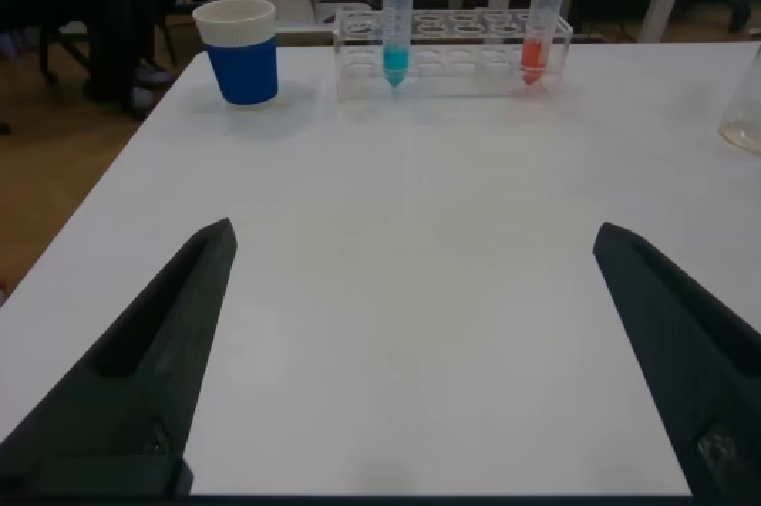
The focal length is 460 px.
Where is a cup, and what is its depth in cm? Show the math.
Location: (236, 37)
Endpoints: (208, 54), (275, 51)
Size in pixels = sqrt((275 - 208)^2 + (54 - 51)^2) = 67 px
Actual size ≈ 6.3 cm
Distance from the camera = focal length * actual size / size in pixels = 460 * 6.3 / 67 = 43.3 cm
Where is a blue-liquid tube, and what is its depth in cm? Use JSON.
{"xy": [391, 33], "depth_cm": 45.2}
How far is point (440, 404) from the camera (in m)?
0.241
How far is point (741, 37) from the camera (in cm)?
266.8
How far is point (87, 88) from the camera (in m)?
2.115
